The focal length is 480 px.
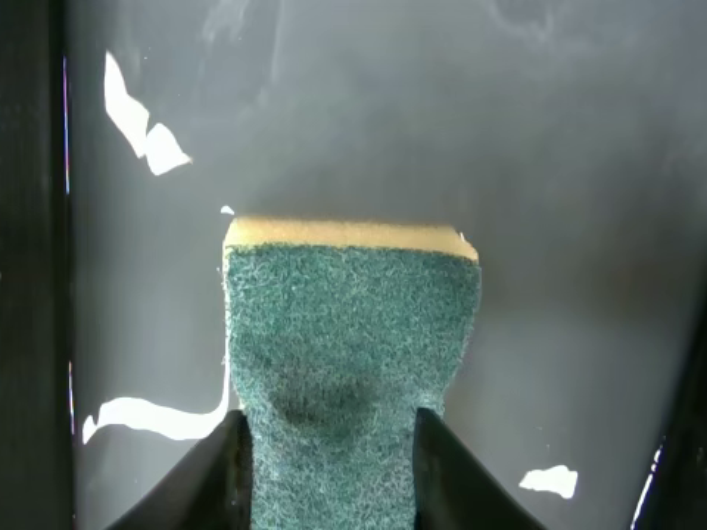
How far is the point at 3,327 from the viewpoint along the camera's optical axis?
100mm

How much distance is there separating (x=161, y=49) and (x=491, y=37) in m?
0.078

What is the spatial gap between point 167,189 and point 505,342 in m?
0.100

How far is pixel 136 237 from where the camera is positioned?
12.1 cm

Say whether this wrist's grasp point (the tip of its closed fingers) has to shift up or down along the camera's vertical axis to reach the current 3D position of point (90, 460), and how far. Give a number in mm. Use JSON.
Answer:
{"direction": "down", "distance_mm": 23}

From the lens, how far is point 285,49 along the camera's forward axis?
0.370 ft

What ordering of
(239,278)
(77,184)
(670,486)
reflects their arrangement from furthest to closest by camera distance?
(670,486), (77,184), (239,278)

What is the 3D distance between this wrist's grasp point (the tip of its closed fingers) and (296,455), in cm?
1.7

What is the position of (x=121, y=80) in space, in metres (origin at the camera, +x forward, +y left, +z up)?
(0.112, 0.056, 0.044)

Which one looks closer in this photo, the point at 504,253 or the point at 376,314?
the point at 376,314

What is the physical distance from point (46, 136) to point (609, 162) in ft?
0.449

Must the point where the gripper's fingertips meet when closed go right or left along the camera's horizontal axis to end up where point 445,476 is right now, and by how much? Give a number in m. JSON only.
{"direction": "right", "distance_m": 0.018}

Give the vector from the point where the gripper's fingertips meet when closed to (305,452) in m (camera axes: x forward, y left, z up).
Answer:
(0.012, 0.006, -0.008)

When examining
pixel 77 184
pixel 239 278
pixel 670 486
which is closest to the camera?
pixel 239 278

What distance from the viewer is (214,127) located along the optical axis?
0.116 m

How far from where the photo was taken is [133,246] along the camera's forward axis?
0.399 ft

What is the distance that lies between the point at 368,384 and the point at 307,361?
1.4 cm

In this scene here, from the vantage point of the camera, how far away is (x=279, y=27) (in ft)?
0.366

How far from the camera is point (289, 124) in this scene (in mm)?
117

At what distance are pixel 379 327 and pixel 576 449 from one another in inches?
3.41

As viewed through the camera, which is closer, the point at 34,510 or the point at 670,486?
the point at 34,510

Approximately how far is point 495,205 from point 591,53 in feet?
0.138

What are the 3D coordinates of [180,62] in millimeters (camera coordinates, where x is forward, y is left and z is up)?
(112, 41, 48)

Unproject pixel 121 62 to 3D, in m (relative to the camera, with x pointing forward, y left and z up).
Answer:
(0.111, 0.055, 0.048)

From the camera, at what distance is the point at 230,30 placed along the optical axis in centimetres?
11.1

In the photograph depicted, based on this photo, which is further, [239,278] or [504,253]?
[504,253]

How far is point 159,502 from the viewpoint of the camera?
60mm
